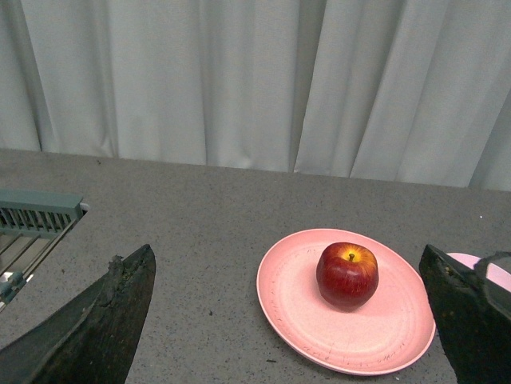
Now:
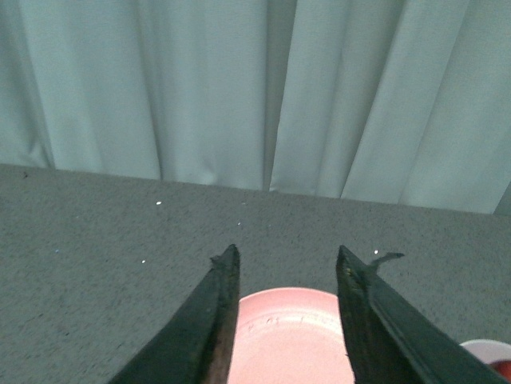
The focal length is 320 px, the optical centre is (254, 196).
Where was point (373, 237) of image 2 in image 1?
[376, 202]
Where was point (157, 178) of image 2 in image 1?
[204, 163]
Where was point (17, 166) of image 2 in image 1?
[89, 156]
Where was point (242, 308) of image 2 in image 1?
[290, 242]
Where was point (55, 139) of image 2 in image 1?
[123, 133]
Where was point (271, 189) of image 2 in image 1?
[295, 171]
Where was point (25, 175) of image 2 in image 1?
[99, 163]
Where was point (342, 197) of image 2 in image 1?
[351, 176]
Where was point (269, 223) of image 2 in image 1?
[297, 194]
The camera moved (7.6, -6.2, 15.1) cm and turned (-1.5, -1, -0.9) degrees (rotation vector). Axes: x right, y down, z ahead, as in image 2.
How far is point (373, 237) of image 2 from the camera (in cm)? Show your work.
Same point in image 1: (376, 202)
Lens distortion: small
Corrected for the turn = (376, 202) rotated by (1.5, 1, 0.9) degrees = (382, 196)
Shift in y = 196 - 237 = -41 px
Pixels from centre = 196 - 196 = 0 px
Depth = (focal length × move down - pixels from centre × move ahead) / shift = (320 × (-6.2) - 0 × 15.1) / (-41) = (-1984 - 0) / (-41) = -1984 / (-41) = 48.4 cm
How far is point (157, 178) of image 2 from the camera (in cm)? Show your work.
Same point in image 1: (204, 163)
Lens distortion: small
Corrected for the turn = (204, 163) rotated by (1.5, 1, 0.9) degrees = (210, 154)
Shift in x = 210 - 157 = 53 px
Pixels from centre = 210 - 254 = -44 px
Depth = (focal length × move right - pixels from centre × move ahead) / shift = (320 × 7.6 - (-44) × 15.1) / 53 = (2432 - (-664.4)) / 53 = 3096.4 / 53 = 58.4 cm
